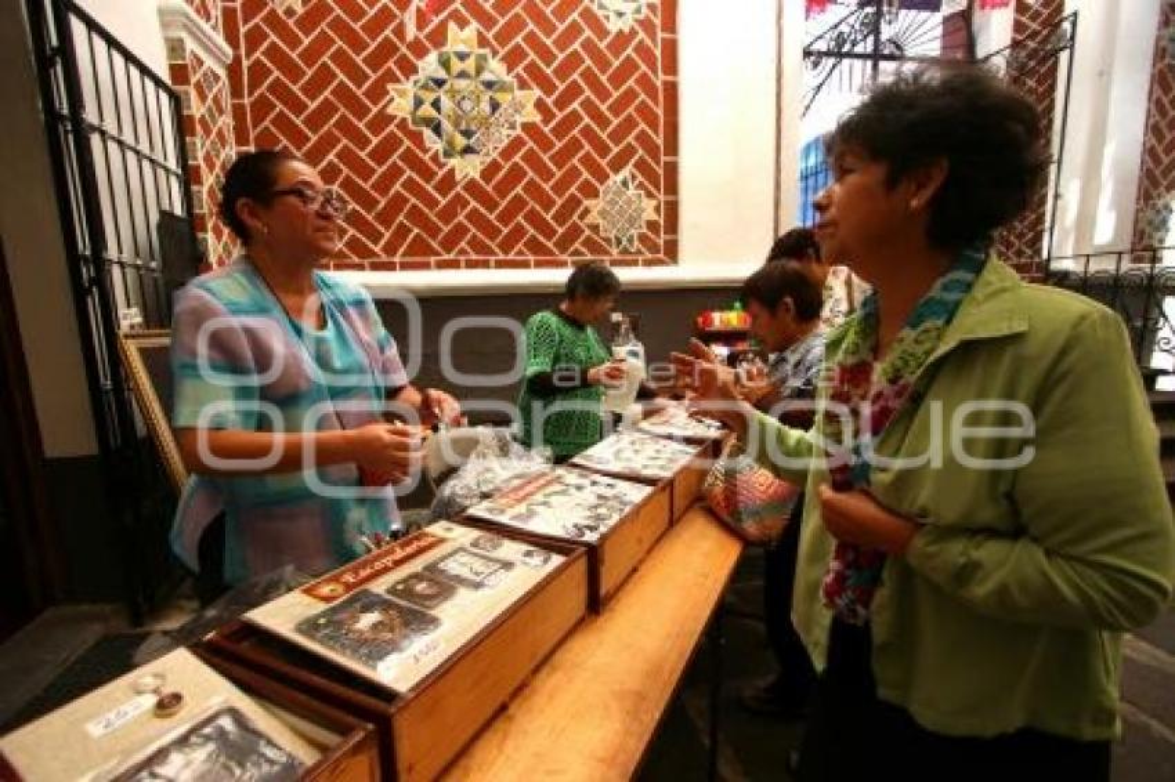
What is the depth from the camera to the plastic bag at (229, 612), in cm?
124.5
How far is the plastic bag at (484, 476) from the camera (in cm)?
206.4
